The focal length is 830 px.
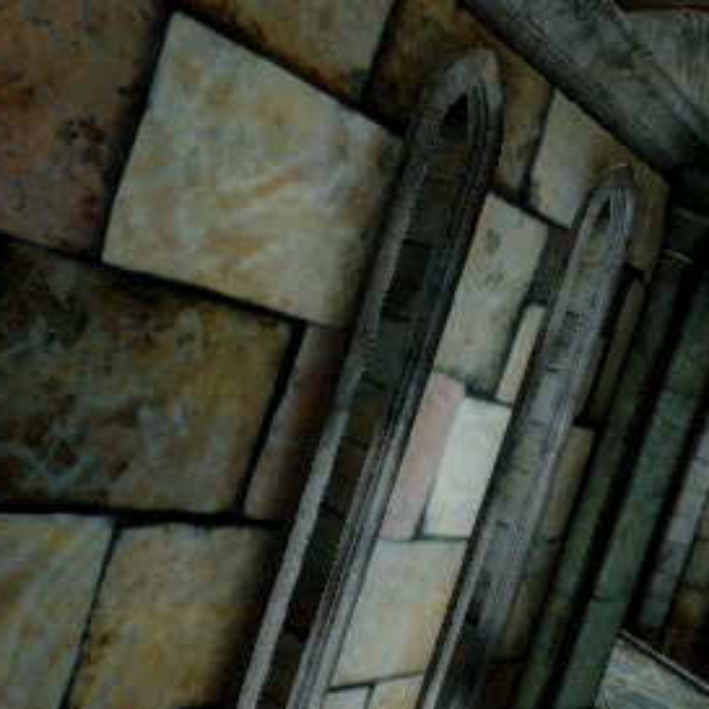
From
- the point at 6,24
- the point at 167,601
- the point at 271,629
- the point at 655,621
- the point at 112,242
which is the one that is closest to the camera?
the point at 6,24

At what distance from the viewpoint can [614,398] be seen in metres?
3.78

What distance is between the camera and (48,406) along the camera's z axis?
215 centimetres

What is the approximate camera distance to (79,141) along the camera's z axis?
6.76 ft

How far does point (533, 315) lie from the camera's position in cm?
326

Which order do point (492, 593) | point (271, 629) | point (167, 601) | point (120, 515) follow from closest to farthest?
point (120, 515) < point (167, 601) < point (271, 629) < point (492, 593)

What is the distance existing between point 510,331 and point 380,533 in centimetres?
92

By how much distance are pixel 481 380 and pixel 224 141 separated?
1.35 metres

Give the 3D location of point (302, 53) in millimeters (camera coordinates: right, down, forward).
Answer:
(-117, -798, 2357)

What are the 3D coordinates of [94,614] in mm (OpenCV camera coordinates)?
(-677, 708, 2357)

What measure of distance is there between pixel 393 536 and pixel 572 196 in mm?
1495

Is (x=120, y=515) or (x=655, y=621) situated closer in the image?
(x=120, y=515)

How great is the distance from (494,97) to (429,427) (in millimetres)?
1159

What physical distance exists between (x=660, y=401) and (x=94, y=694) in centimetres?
278

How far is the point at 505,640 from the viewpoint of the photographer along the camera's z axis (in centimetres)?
370

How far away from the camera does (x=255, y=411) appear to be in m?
2.53

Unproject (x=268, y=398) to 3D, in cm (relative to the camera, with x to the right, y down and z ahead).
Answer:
(-24, 14, 255)

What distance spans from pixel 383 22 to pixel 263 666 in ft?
6.61

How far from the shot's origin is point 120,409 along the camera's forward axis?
89.3 inches

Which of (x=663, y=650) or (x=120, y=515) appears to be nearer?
(x=120, y=515)

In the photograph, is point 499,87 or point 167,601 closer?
point 167,601

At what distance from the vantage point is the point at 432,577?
3244 millimetres

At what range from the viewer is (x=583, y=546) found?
12.5 ft
